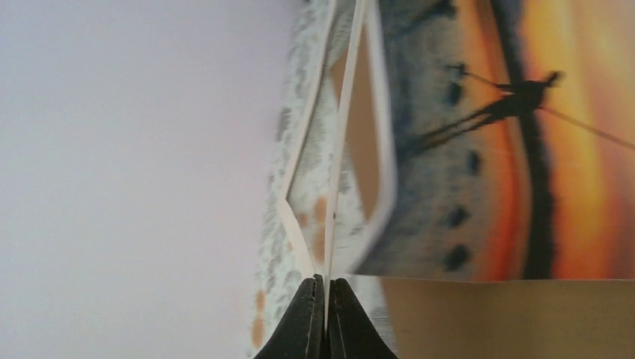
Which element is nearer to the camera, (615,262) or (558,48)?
(615,262)

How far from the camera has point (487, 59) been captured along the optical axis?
0.731 feet

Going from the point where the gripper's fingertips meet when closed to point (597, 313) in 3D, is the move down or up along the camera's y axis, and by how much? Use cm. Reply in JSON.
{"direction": "down", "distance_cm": 2.9}

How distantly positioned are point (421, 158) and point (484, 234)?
0.087 metres

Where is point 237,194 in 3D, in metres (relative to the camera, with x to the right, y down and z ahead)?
(-0.118, 0.022, 0.471)

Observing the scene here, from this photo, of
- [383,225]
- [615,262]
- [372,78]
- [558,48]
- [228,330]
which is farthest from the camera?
[228,330]

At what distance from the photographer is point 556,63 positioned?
18.5 cm

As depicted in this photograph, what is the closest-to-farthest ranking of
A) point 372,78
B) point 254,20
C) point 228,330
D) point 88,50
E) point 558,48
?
point 558,48 → point 372,78 → point 88,50 → point 228,330 → point 254,20

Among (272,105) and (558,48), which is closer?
(558,48)

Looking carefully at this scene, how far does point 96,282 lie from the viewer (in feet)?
1.193

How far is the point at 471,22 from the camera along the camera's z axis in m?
0.240

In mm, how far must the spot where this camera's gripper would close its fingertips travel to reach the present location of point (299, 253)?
295

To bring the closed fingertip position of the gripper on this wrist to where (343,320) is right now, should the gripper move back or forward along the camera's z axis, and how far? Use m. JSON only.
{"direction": "back", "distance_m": 0.029}

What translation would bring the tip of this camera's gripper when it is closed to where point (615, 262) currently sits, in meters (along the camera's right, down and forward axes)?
(0.117, -0.001, 0.034)

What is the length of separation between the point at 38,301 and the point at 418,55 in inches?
17.66

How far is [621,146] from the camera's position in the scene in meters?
0.153

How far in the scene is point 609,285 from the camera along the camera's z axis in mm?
148

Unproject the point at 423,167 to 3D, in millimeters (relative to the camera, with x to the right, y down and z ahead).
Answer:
(81, -8, 249)

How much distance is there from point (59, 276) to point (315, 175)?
30.0 centimetres

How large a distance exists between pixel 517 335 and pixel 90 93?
18.18 inches

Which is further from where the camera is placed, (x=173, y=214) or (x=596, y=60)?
(x=173, y=214)

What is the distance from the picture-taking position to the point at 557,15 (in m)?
0.190

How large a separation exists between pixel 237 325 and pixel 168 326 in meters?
0.092

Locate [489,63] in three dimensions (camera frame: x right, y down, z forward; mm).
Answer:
(117, -80, 222)

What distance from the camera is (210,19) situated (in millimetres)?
464

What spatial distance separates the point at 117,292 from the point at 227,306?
139 millimetres

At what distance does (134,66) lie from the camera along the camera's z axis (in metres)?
0.402
